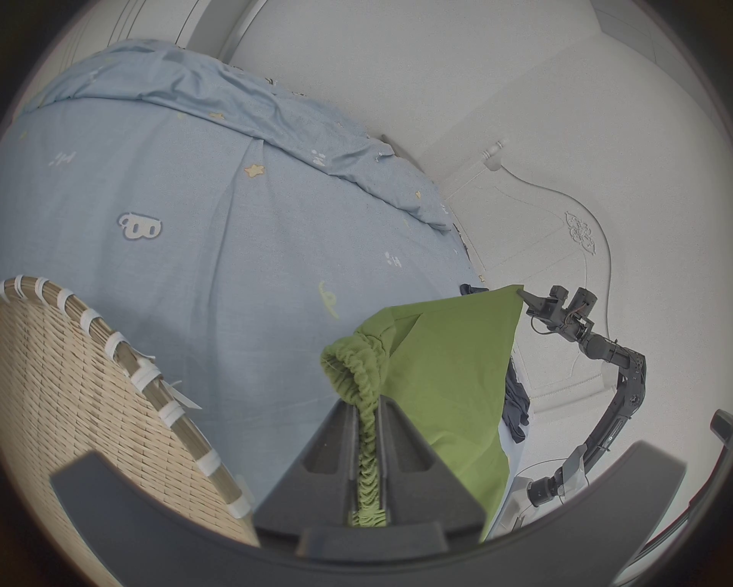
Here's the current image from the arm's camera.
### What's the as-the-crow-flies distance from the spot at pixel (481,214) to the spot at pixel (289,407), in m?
1.217 m

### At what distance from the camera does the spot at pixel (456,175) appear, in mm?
1108 mm

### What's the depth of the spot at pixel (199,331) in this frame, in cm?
13.6 cm

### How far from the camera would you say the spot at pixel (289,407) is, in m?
0.161 m

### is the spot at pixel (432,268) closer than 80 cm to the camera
yep

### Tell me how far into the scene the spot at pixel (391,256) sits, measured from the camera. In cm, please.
40.9 cm

